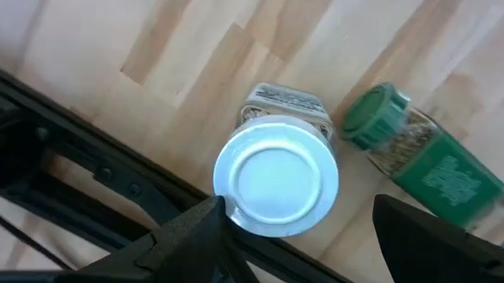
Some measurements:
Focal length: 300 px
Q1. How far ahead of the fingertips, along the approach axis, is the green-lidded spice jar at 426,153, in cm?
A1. 6.6 cm

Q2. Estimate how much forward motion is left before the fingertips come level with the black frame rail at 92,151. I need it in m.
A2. 0.082 m

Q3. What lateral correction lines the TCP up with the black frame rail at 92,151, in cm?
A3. left by 12.8 cm

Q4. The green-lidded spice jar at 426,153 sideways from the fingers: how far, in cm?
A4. right by 8.0 cm

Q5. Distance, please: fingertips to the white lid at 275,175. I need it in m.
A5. 0.016 m

